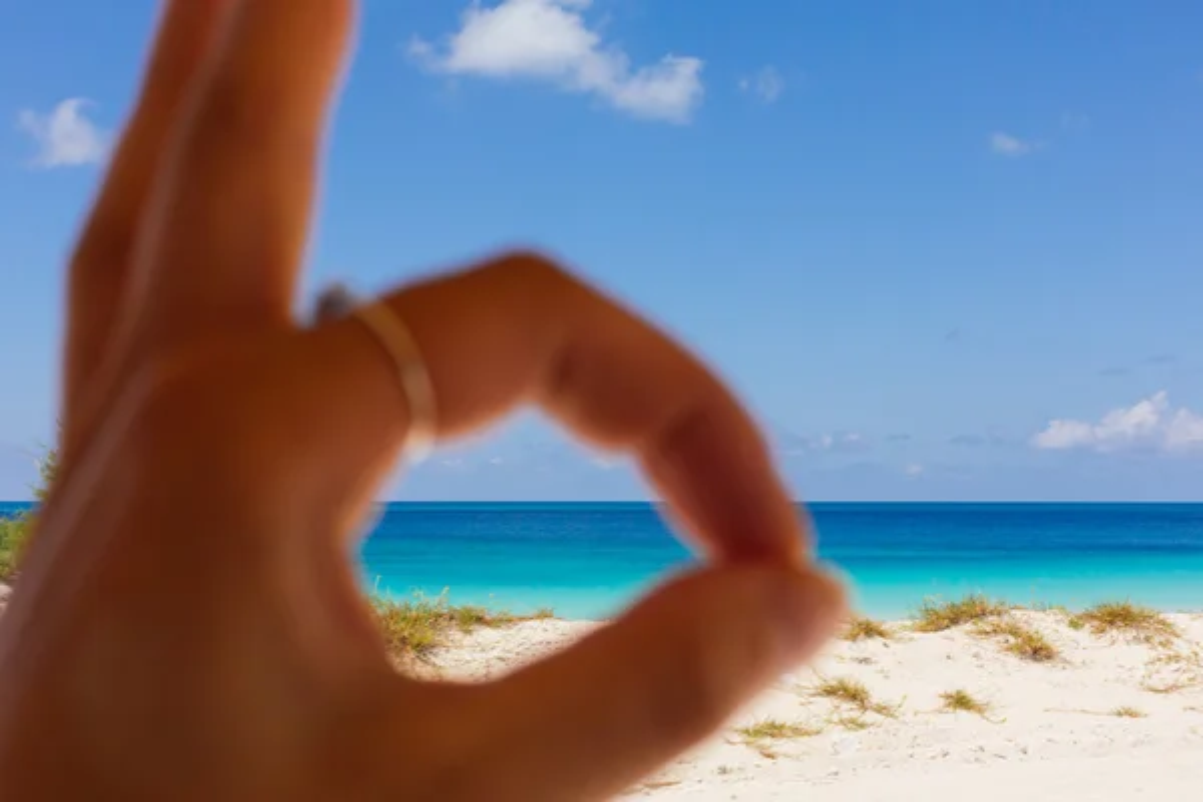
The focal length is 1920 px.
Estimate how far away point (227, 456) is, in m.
0.20
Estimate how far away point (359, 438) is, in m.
0.20
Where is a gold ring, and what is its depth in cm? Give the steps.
Position in the image: (399, 357)
Edges: (339, 287), (434, 446)
Span in pixels = √((434 − 339)² + (446 − 287)²) = 185 px
Actual span ≈ 2.0 cm
Depth = focal length × actual span / span in pixels = 1920 × 2.0 / 185 = 20.8 cm
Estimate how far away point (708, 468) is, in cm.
22.4
